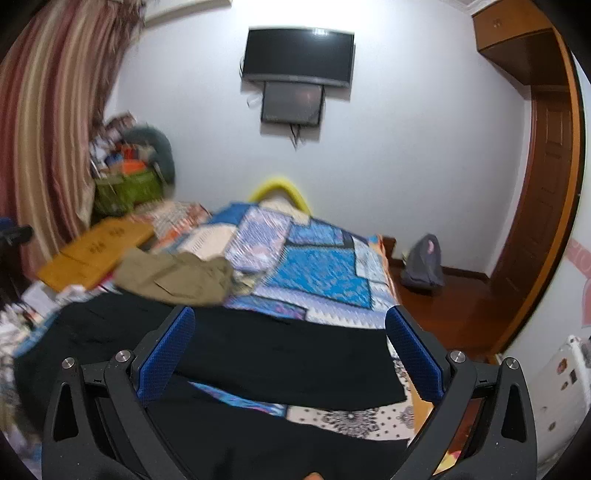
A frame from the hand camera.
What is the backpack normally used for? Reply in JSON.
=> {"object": "backpack", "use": "carrying belongings on the back"}
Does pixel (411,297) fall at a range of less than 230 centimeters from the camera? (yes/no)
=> Yes
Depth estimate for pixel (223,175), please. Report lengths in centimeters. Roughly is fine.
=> About 160 centimeters
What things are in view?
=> A bed with a colourful cover and dark clothing on it, a wall-mounted screen, a curtain, a backpack, a wooden door and the gripper's jaws are in view.
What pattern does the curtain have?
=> The curtain has vertical stripes in reddish and beige tones.
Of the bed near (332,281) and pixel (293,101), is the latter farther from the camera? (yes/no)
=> Yes
